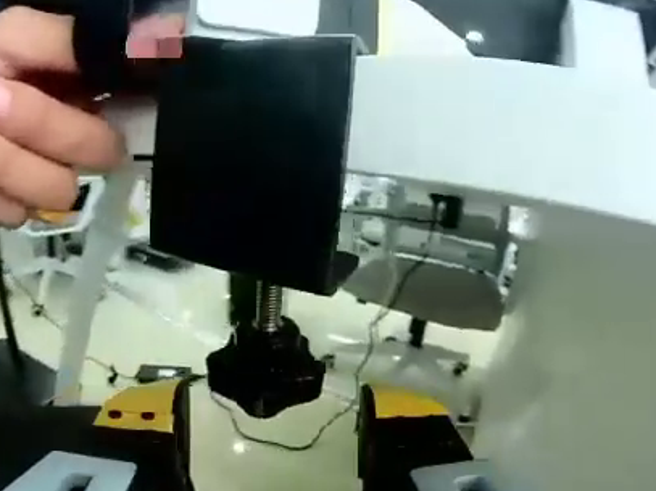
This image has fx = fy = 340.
Give me the depth of the black clamp fixture at <250, 155>. Tell me briefly. -> The depth is 0.071 m.
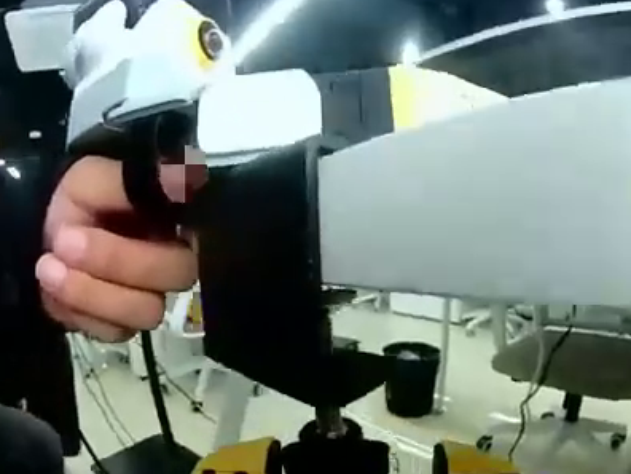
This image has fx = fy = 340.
Give me the depth of the black clamp fixture at <258, 272>. Tell me briefly. -> The depth is 0.074 m.
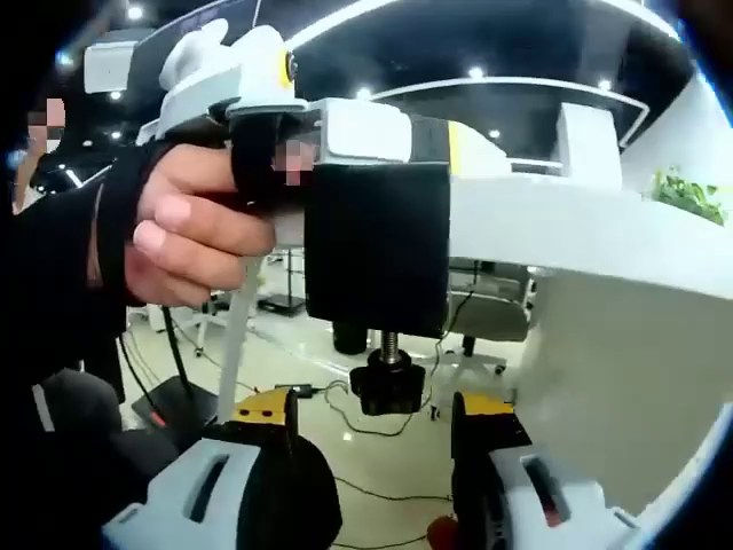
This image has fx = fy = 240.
Give me the depth of the black fixture at <378, 241>. Tell me briefly. -> The depth is 0.076 m.
